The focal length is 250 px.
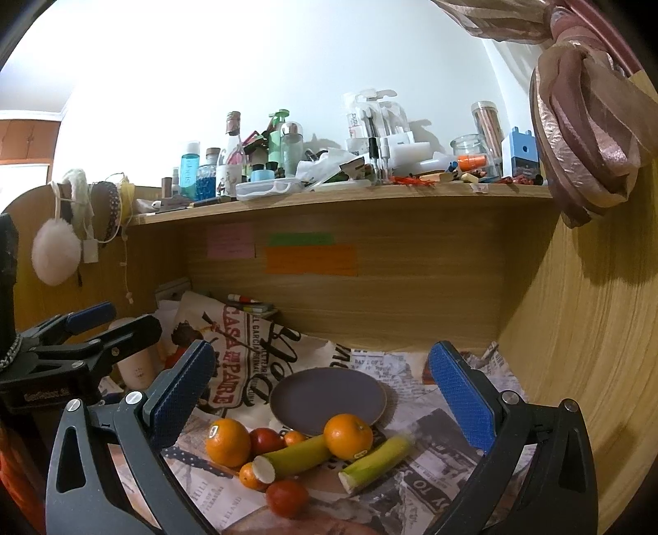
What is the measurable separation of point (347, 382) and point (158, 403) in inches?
16.81

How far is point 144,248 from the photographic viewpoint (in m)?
0.485

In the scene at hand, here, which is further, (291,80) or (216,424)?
(291,80)

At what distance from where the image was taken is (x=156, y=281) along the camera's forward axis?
0.527 m

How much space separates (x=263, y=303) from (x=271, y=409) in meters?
0.279

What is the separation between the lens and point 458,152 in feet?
1.081

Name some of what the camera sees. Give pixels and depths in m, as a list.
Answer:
- empty plate [329, 400]: 0.400 m

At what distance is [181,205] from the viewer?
404mm

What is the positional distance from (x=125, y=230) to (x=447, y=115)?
0.725m

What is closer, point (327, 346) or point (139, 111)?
point (327, 346)

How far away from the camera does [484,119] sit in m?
0.322

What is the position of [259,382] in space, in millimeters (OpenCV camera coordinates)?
(-124, 217, 461)

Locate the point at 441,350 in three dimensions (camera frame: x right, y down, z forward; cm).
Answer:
(5.0, 3.3, 9.5)

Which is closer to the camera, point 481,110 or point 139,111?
point 481,110

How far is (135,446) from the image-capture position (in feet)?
0.133

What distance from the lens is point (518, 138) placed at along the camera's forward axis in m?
0.243

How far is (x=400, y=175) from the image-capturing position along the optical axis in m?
0.313

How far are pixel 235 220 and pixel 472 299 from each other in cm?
55.4
